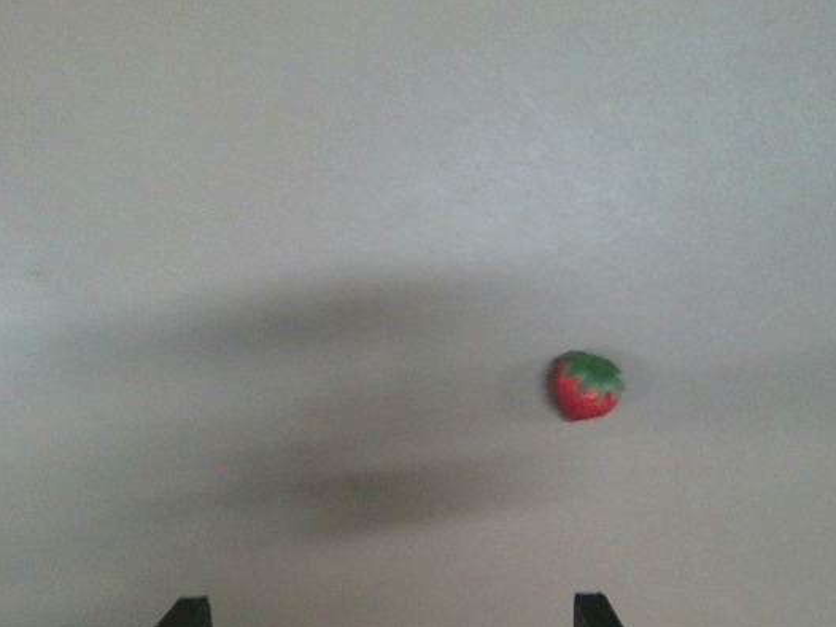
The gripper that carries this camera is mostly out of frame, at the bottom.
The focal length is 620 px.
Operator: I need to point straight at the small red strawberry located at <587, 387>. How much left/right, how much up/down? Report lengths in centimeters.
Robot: right 8.4 cm; up 4.3 cm
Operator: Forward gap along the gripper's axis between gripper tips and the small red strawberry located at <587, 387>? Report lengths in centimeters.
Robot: 13.1 cm
